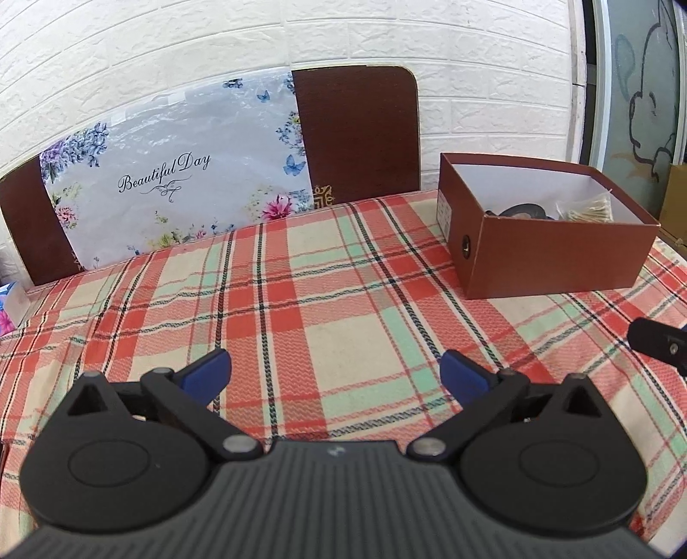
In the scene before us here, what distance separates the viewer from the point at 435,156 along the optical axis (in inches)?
22.87

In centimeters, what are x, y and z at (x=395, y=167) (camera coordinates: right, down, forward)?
(11.1, -19.7, 54.9)

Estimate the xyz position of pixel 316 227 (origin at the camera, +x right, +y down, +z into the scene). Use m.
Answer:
(-0.027, -0.074, 0.484)

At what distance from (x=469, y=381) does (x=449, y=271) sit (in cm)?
28.3

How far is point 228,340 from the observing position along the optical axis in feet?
1.04

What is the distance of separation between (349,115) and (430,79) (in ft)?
0.59

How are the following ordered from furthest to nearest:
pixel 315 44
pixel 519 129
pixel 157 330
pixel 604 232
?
pixel 519 129 → pixel 315 44 → pixel 157 330 → pixel 604 232

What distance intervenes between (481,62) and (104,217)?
30.31 inches

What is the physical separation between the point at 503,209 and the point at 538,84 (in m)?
0.40

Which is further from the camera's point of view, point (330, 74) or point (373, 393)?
point (330, 74)

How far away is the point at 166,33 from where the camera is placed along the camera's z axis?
1.129 ft

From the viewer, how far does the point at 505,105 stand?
0.54 metres

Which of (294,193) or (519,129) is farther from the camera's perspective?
(519,129)

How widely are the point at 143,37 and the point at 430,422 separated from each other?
2.079ft

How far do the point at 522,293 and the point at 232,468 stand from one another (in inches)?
14.25

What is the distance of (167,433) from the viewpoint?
0.183 ft

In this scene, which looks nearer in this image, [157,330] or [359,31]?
[157,330]

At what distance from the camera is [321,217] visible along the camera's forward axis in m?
0.51

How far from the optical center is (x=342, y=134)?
498mm

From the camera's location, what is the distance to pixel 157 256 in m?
0.48

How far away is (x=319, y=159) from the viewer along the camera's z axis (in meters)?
0.51

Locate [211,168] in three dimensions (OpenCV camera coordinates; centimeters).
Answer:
(-19.8, -17.5, 47.3)

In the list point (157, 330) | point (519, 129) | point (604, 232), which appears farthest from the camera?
point (519, 129)
